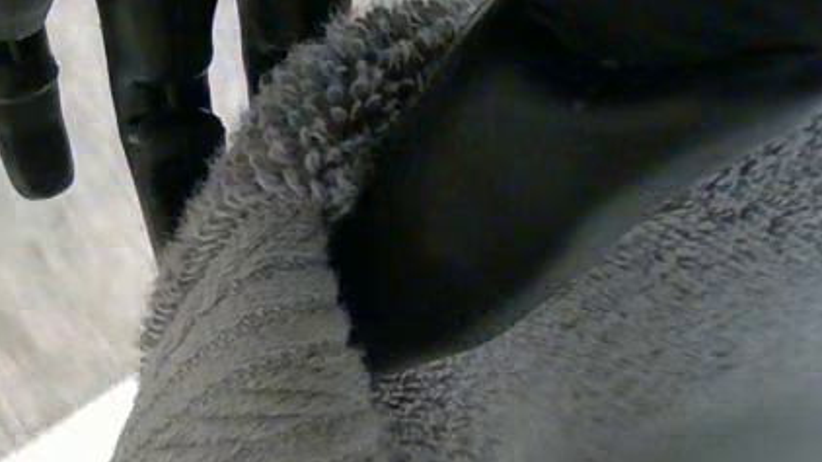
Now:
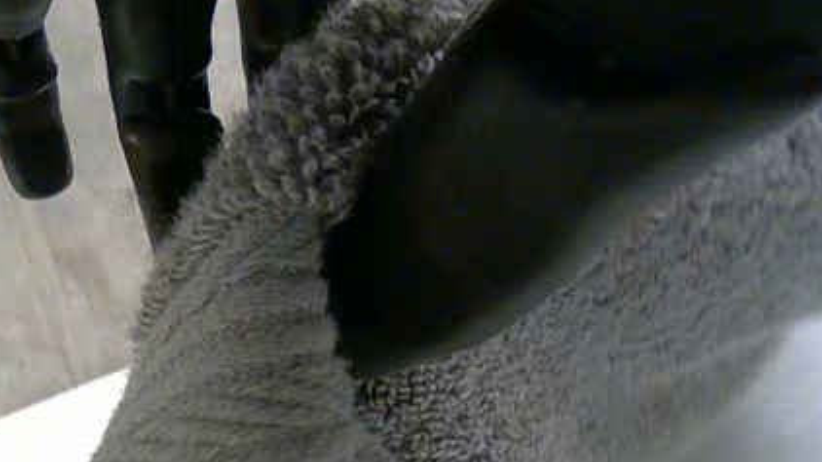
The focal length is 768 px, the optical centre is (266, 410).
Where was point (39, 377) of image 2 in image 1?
out of view
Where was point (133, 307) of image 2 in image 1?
[62, 356]
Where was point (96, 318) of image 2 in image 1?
[27, 376]
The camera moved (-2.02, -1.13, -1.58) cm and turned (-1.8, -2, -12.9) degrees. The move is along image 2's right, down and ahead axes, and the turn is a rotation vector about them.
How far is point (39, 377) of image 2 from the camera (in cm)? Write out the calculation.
Match in image 1: out of view, so can't triangulate
Depth: about 69.3 cm
